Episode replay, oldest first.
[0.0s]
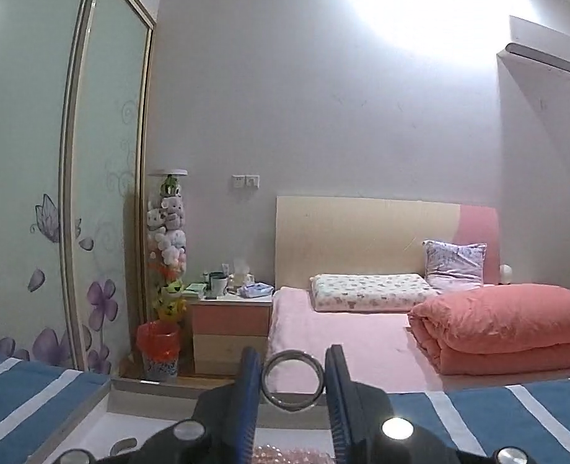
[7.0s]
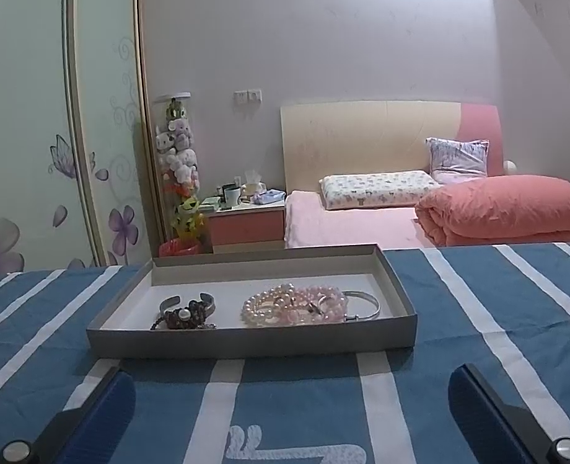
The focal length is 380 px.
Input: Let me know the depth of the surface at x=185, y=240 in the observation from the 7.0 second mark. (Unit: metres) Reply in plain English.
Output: The camera is separated from the surface at x=185, y=240 in the observation from the 7.0 second mark by 2.34 metres.
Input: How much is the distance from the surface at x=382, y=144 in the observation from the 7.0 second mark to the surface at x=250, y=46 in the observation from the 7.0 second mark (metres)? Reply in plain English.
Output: Straight-line distance, the surface at x=382, y=144 in the observation from the 7.0 second mark to the surface at x=250, y=46 in the observation from the 7.0 second mark: 1.07 metres.
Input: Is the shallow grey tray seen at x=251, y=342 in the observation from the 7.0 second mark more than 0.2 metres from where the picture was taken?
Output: yep
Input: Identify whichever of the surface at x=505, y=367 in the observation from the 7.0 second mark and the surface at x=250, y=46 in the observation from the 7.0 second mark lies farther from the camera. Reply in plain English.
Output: Comparing the surface at x=505, y=367 in the observation from the 7.0 second mark with the surface at x=250, y=46 in the observation from the 7.0 second mark, the object at greater depth is the surface at x=250, y=46 in the observation from the 7.0 second mark.
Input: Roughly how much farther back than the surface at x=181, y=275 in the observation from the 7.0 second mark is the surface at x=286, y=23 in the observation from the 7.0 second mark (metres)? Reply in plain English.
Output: The distance from the camera to the surface at x=286, y=23 in the observation from the 7.0 second mark exceeds that to the surface at x=181, y=275 in the observation from the 7.0 second mark by 1.70 metres.
